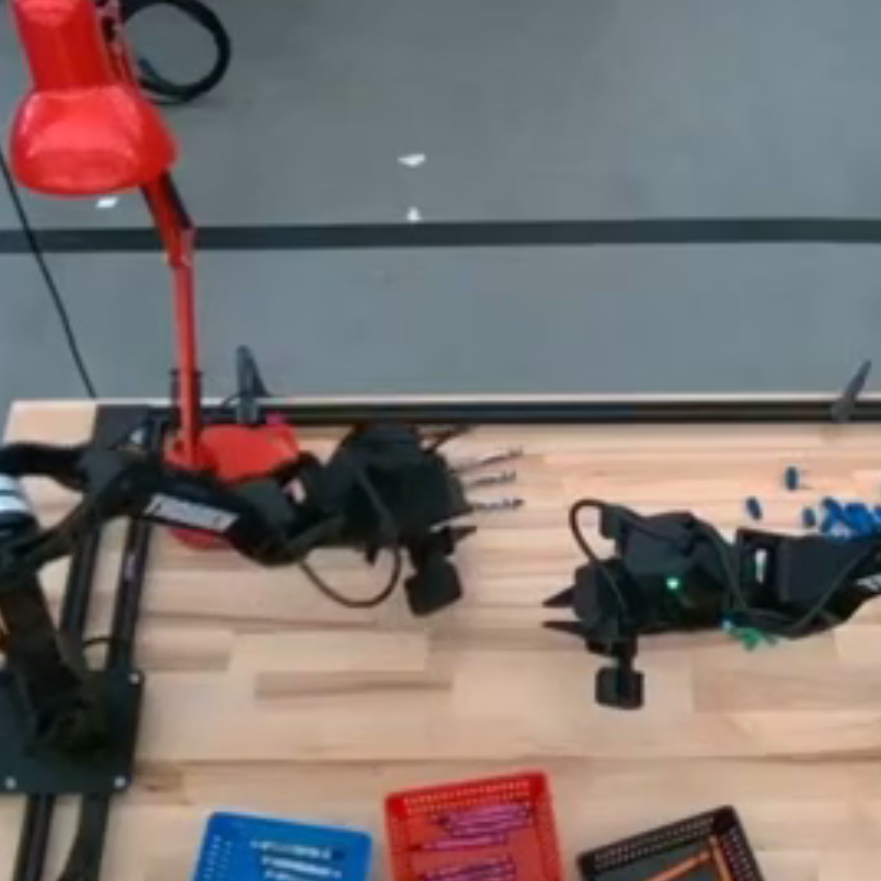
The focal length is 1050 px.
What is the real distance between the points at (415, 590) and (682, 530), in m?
0.309
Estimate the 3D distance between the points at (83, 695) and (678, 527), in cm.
53.3
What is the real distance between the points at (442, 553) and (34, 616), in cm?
37.4
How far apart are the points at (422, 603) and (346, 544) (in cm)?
10.0
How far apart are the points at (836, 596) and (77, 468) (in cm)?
57.3
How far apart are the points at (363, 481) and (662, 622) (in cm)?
28.7
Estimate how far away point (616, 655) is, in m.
0.945
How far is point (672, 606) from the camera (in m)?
0.896
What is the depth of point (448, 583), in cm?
100.8
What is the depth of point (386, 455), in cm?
91.1
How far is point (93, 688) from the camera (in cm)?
91.8
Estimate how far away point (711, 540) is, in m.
0.808
